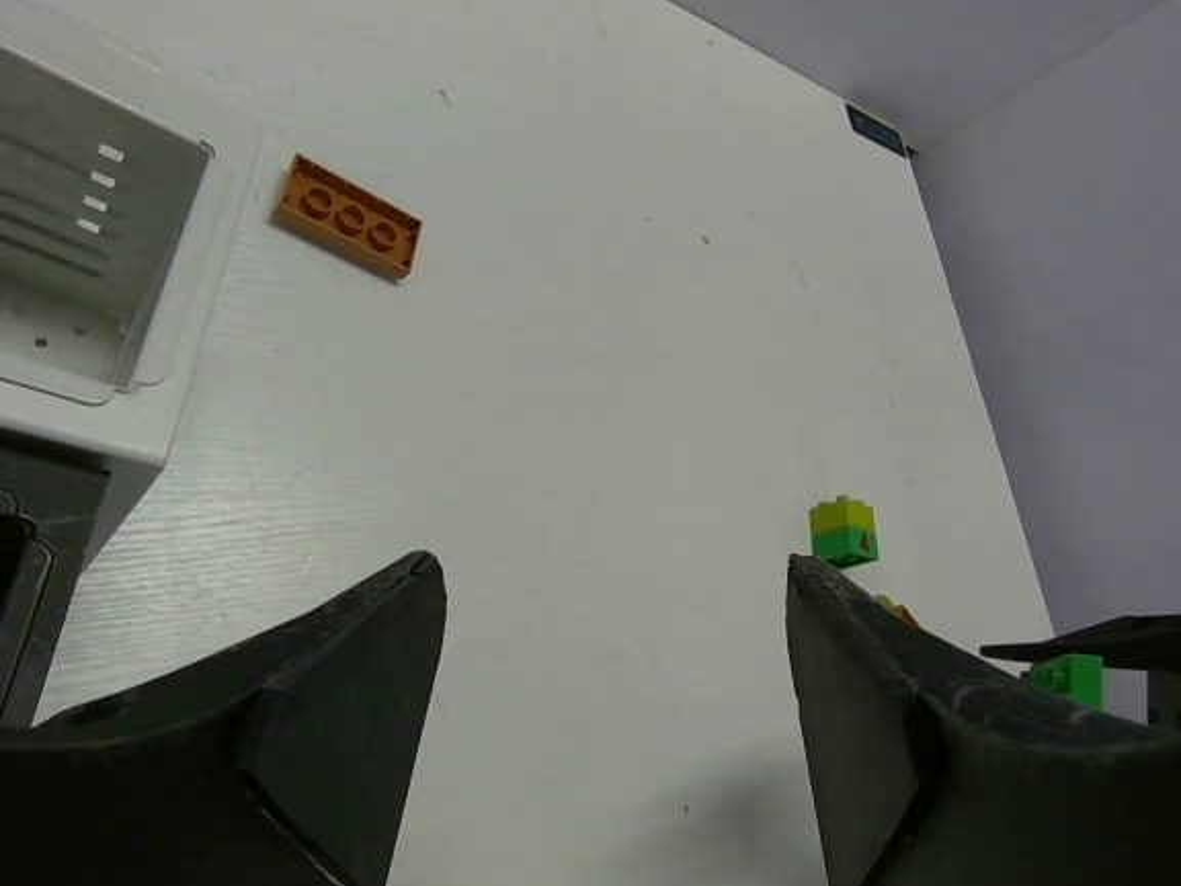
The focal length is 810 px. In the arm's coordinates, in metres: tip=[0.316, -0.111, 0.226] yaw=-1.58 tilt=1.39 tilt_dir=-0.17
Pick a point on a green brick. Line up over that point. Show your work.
Green brick: pixel (845, 546)
Spot straight below the gripper: (241, 711)
Gap right in the picture ≈ 0.346 m
Gap up in the picture ≈ 0.142 m
Picture right, in the arm's axes = (cos(yaw), sin(yaw)) = (cos(-1.58), sin(-1.58)) = (-0.009, -1.000)
Picture up, in the arm's axes = (-sin(yaw), cos(yaw)) = (1.000, -0.009)
Move = gap right * picture right + gap up * picture up = 0.346 * (-0.009, -1.000) + 0.142 * (1.000, -0.009) = (0.139, -0.347) m
Goal = tip + move = (0.316, -0.111) + (0.139, -0.347) = (0.455, -0.458) m
Distance to move = sqrt(0.139^2 + (-0.347)^2) = 0.374 m
Lined up before the move (within 0.02 m)? 0.374 >= 0.02, so no
